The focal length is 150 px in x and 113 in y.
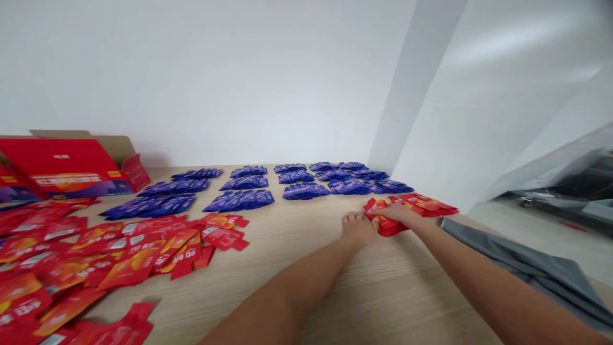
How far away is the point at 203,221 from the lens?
425mm

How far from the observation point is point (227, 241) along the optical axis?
1.183 feet

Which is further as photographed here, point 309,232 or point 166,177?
point 166,177

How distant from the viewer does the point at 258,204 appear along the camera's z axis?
497 millimetres

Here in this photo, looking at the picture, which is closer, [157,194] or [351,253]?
[351,253]

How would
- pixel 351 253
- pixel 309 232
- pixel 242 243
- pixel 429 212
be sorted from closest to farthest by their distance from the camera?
pixel 351 253 < pixel 242 243 < pixel 309 232 < pixel 429 212

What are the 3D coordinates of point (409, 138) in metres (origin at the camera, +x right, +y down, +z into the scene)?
(0.602, -0.264, 0.854)

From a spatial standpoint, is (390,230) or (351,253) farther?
(390,230)

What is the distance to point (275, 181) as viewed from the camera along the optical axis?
719 millimetres

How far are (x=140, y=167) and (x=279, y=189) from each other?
2.046 feet

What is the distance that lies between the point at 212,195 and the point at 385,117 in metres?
1.16

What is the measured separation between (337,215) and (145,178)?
2.809ft

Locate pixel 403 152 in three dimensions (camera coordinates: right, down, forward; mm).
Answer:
(594, -167, 892)

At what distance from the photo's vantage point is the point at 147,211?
17.71 inches

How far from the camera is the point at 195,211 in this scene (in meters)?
0.48

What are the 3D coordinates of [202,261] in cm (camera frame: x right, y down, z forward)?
(-20.9, 24.1, 30.6)

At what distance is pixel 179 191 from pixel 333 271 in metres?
0.65

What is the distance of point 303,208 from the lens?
1.693 ft

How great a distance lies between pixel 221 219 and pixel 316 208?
29.3cm

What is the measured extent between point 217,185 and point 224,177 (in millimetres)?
109

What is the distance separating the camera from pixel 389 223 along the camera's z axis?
1.233ft

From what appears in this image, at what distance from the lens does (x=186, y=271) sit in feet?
0.93

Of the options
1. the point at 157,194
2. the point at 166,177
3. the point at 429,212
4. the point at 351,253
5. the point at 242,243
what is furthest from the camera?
the point at 166,177
